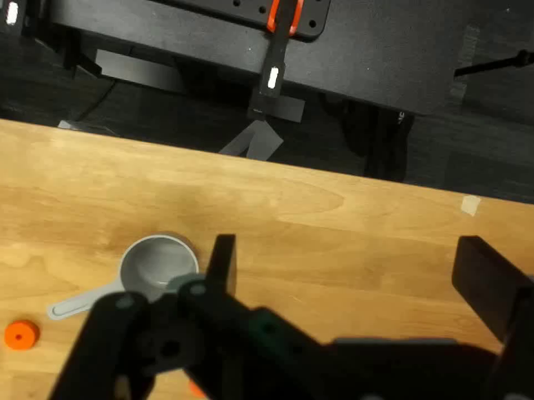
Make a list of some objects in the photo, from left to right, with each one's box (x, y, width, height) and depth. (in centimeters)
orange round cap: [4, 320, 35, 30], 49.1 cm
gray measuring cup: [47, 234, 152, 86], 50.2 cm
black metal table: [51, 0, 422, 114], 41.7 cm

